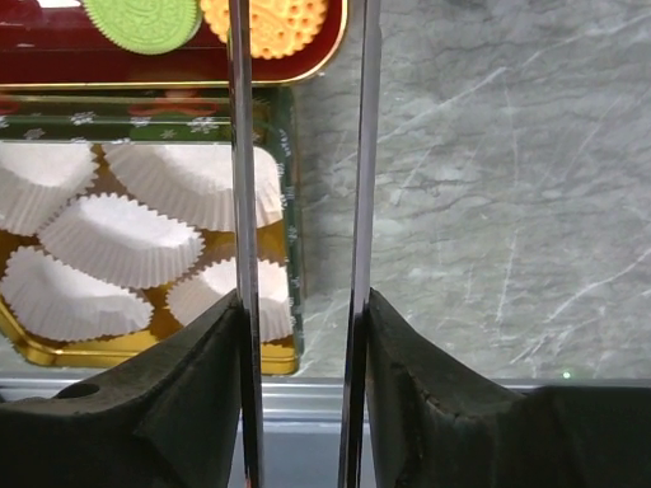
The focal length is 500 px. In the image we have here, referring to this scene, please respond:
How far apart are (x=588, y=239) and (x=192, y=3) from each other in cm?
24.2

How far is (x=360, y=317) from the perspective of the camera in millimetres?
130

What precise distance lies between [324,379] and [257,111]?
27.4 cm

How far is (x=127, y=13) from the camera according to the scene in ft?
0.627

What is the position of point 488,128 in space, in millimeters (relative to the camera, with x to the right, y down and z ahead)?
(77, -55, 236)

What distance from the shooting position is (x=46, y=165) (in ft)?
0.766

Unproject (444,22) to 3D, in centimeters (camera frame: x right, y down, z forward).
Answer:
(4.8, -9.0, 20.1)

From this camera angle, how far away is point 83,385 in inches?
3.09

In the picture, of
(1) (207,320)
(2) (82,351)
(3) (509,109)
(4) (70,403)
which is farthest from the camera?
(2) (82,351)

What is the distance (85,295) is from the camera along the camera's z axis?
0.320 meters

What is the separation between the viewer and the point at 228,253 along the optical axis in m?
0.261

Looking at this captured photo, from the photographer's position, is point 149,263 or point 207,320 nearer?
point 207,320

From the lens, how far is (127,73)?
0.669 ft

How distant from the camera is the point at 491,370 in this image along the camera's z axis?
15.48 inches

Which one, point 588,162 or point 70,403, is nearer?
point 70,403

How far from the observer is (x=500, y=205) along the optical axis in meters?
0.270

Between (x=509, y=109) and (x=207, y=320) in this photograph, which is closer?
(x=207, y=320)

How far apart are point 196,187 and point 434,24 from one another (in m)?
0.135

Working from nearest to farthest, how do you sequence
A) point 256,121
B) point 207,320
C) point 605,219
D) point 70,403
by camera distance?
point 70,403, point 207,320, point 256,121, point 605,219

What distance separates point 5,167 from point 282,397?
0.933 ft

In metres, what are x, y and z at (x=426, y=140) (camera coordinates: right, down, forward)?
(0.049, -0.050, 0.242)

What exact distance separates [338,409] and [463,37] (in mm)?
341

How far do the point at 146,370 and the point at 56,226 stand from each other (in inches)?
8.32
